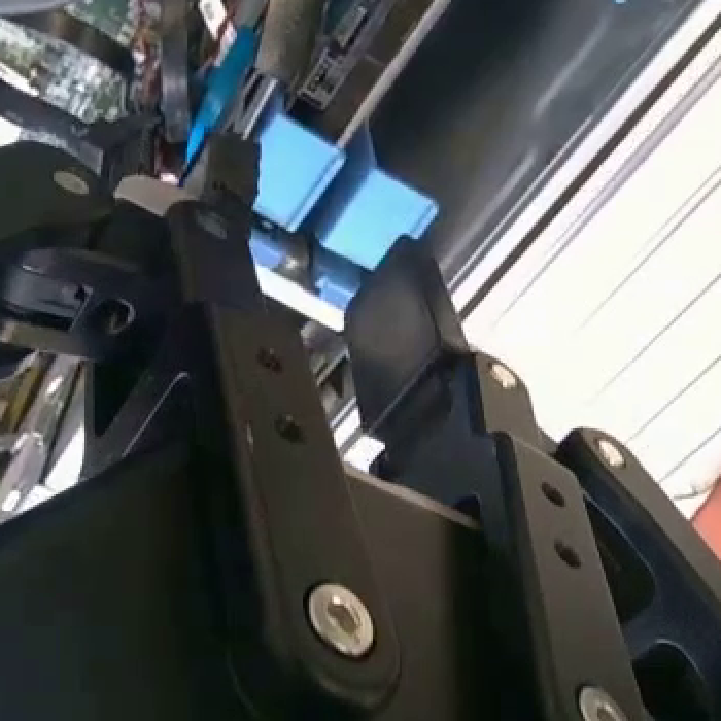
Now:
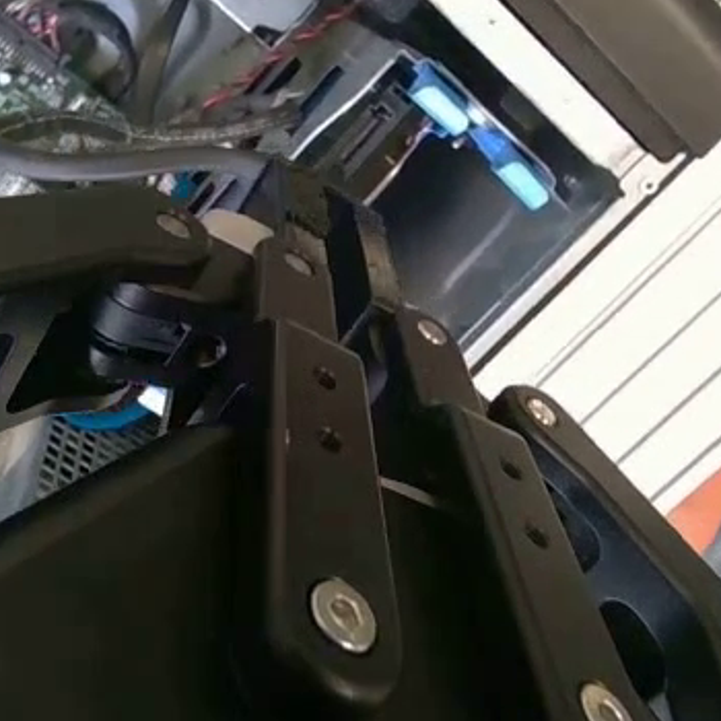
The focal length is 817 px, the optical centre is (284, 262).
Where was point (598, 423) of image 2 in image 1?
out of view
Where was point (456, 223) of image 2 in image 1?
[548, 41]
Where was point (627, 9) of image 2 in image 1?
out of view
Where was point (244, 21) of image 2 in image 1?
out of view
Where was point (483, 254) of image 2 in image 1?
[577, 70]
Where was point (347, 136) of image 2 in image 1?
out of view
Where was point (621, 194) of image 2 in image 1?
out of view
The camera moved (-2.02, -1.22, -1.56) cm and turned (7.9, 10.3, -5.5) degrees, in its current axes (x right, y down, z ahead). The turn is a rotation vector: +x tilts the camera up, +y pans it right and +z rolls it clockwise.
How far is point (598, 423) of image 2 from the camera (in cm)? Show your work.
Match in image 1: out of view, so can't triangulate
Depth ≈ 45.0 cm
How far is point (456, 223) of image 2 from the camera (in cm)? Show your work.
Match in image 1: (548, 41)
Lens distortion: small
Without the rotation = (548, 41) rotated by (-7.9, -10.3, 5.5) degrees = (402, 182)
Shift in x = 402 - 456 = -54 px
Pixels from centre = 402 - 284 = 118 px
Depth = (focal length * move right - pixels from centre * move ahead) / shift = (817 * (-2.02) - 118 * (-1.56)) / (-54) = (-1650.34 - (-184.08)) / (-54) = -1466.26 / (-54) = 27.2 cm
